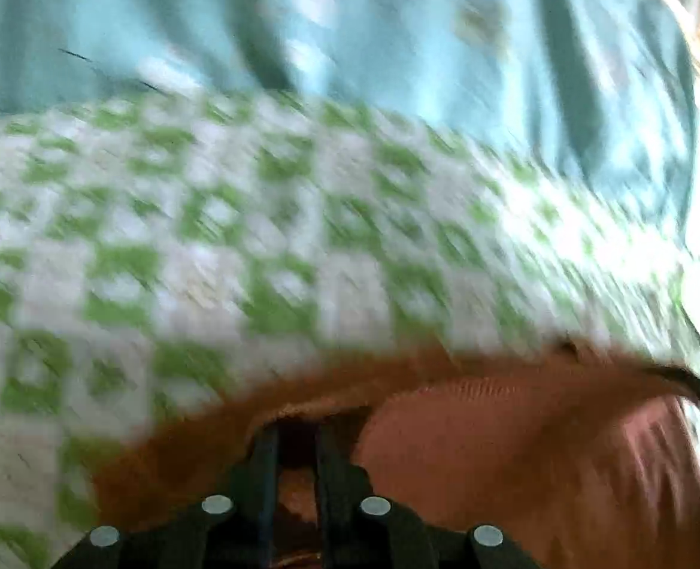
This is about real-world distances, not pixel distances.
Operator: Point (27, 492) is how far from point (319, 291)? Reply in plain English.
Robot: Measured in 3D, the distance from point (319, 291) to point (27, 492) is 17 cm.
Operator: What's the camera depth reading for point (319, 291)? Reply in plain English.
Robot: The depth of point (319, 291) is 19 cm.
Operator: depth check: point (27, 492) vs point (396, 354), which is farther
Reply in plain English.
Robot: Measured from the camera, the farther of point (27, 492) and point (396, 354) is point (396, 354).
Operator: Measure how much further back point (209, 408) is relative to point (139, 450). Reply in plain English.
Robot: Taking point (139, 450) as the reference, point (209, 408) is farther away by 2 cm.
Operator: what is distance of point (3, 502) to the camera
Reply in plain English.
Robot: The camera sees point (3, 502) at a depth of 8 cm.
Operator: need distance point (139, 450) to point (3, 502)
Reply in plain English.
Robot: distance from point (139, 450) to point (3, 502) is roughly 7 cm
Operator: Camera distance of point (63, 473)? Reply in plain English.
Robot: Point (63, 473) is at a depth of 10 cm.
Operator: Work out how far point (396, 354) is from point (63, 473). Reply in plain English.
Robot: The actual distance between point (396, 354) and point (63, 473) is close to 17 cm.
